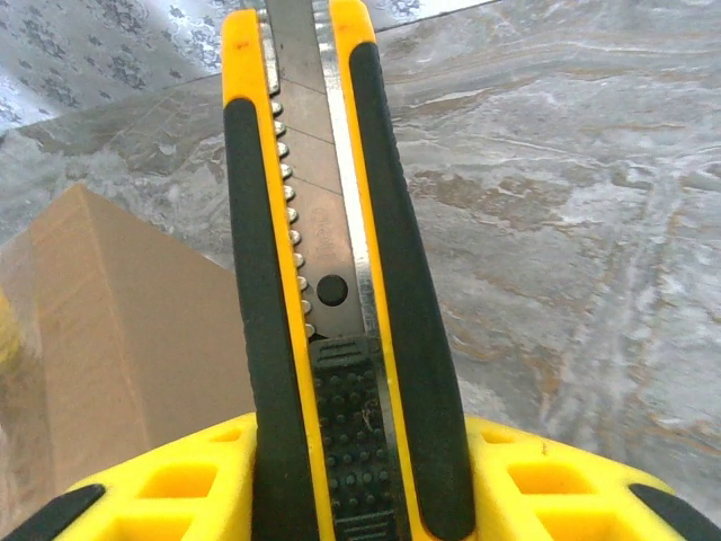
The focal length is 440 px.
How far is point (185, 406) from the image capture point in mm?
171

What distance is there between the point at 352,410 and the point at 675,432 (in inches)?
9.61

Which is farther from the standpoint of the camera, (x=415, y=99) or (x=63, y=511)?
(x=415, y=99)

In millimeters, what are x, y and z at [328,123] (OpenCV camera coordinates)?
(-6, -27, 80)

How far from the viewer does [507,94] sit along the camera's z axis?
36.5cm

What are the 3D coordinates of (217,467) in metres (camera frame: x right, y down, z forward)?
(-0.023, 0.032, 0.070)

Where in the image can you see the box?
(112, 327)

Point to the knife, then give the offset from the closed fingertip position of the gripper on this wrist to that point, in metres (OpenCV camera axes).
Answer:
[337,225], offset (-0.005, -0.043, -0.016)

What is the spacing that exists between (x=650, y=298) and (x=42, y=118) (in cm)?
76.4

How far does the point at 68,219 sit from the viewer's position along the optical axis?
8.52 inches

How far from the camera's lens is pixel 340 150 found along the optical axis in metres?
0.079

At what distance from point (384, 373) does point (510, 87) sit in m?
0.360

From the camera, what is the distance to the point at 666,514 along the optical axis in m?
0.060

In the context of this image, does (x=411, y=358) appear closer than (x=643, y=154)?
Yes

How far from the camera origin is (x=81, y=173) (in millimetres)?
537

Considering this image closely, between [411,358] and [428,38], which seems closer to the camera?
[411,358]

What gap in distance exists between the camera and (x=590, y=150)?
1.046 ft

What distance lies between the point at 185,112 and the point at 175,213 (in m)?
0.145

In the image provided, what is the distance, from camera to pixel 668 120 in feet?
1.008
